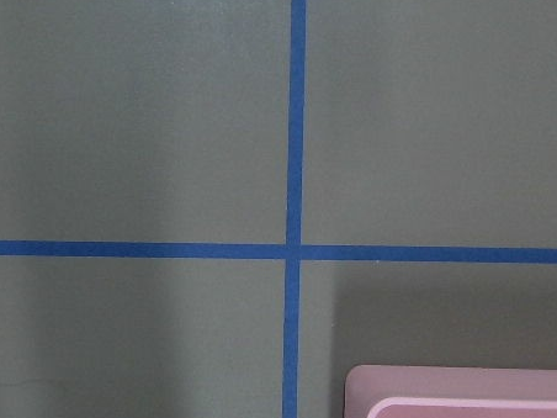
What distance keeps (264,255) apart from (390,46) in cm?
16.2

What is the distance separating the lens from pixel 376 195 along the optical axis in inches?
15.28

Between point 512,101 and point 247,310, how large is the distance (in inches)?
8.83

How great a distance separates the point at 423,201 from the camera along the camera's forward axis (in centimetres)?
39.0

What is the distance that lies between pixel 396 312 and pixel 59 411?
0.778 ft

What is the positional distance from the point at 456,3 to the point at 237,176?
7.29 inches

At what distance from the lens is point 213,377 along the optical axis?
37.8 cm

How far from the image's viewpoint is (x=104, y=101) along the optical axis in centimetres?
37.7

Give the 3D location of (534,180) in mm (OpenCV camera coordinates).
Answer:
(170, -18, 395)

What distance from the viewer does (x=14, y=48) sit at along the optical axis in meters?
0.374

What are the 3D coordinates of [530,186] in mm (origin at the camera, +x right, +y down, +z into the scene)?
(167, -14, 395)

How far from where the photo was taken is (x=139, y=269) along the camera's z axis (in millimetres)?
376

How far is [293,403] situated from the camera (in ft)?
1.249

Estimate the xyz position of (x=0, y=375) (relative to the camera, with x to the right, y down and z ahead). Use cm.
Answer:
(-18.8, 11.3, 36.9)

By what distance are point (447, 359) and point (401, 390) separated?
98 mm

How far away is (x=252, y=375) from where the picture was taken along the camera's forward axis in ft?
1.244

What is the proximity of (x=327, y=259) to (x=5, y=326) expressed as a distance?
222 millimetres

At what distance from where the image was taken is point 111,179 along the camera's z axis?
14.82 inches
